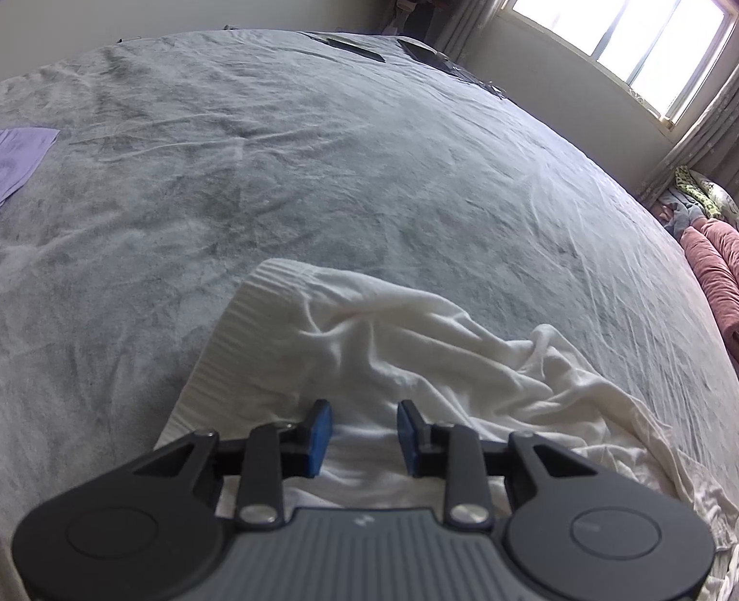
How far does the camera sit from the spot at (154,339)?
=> 6.0 in
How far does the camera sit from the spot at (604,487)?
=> 2.3 in
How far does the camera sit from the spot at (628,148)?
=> 68.1 in
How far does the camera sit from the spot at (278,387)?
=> 5.7 in
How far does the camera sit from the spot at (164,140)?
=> 10.1 in
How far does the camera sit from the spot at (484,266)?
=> 11.6 in
